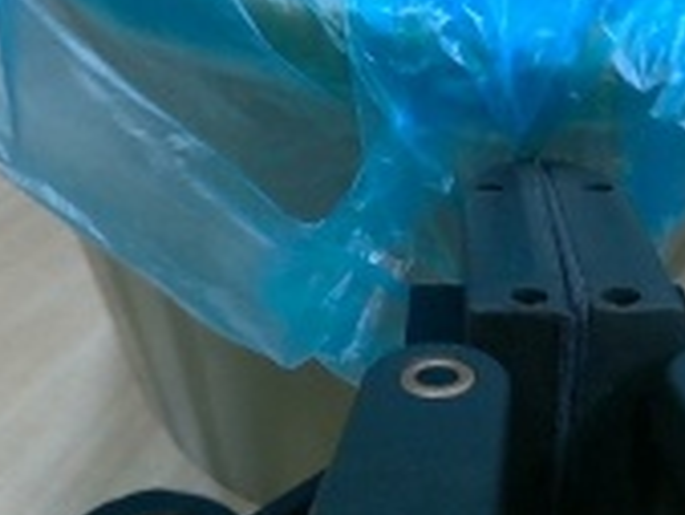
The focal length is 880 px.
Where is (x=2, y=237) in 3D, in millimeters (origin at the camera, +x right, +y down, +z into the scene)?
(-116, -8, 318)

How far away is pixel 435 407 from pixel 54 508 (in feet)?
0.722

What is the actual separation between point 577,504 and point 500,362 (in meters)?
0.016

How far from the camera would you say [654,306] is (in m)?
0.077

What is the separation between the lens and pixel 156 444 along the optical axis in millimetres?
275

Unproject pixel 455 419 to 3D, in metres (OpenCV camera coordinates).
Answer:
(0.009, 0.012, 0.068)

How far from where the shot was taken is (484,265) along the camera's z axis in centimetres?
8.6

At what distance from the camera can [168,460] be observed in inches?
10.72

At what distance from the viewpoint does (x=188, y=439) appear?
257mm

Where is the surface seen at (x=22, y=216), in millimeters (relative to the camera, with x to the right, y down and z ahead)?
(-111, -15, 323)

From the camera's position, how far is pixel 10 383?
0.934ft

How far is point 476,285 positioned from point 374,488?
2.7 cm

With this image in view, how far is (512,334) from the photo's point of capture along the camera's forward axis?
79mm

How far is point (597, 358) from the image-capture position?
78 millimetres

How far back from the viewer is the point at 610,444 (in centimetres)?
8.0
